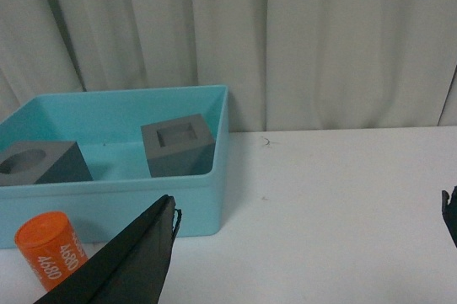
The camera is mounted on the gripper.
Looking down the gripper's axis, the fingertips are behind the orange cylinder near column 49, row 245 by 13.9 cm.
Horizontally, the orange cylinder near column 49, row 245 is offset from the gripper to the left.
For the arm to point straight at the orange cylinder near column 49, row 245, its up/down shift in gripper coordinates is 19.0 cm down.
